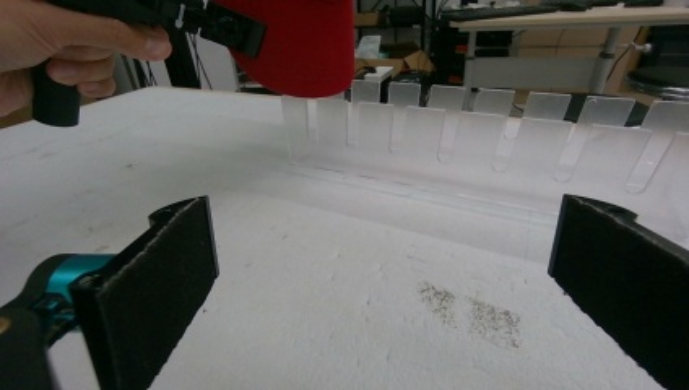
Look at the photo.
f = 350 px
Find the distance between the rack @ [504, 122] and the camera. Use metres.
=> Its depth is about 0.227 m.
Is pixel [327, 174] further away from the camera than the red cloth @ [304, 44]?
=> yes
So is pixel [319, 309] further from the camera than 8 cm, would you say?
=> yes
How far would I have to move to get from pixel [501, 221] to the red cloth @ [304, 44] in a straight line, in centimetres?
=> They're about 18.6 cm apart.
